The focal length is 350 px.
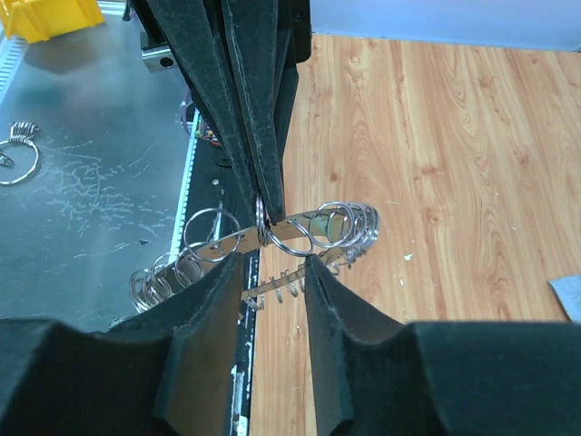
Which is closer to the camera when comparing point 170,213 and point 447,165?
point 170,213

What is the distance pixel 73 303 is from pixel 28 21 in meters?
0.52

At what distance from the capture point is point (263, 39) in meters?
0.11

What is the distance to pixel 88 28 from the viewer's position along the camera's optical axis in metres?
0.70

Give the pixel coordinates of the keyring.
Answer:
(304,233)

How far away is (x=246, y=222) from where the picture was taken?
546 millimetres

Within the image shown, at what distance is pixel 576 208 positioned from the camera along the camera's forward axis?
0.59 metres

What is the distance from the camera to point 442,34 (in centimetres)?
78.2

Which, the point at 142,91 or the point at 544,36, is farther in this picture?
the point at 544,36

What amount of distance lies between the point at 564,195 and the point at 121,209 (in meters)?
0.74

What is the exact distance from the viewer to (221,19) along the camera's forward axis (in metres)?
0.11

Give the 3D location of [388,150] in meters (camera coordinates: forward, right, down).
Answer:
(0.620, 0.176, -0.115)

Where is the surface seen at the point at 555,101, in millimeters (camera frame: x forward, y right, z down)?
(694, 531, -227)

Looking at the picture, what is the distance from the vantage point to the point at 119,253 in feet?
1.68

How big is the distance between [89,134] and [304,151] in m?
0.37

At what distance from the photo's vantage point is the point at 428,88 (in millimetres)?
688

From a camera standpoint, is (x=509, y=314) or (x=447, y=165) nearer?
(x=509, y=314)

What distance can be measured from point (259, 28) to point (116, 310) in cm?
46.9
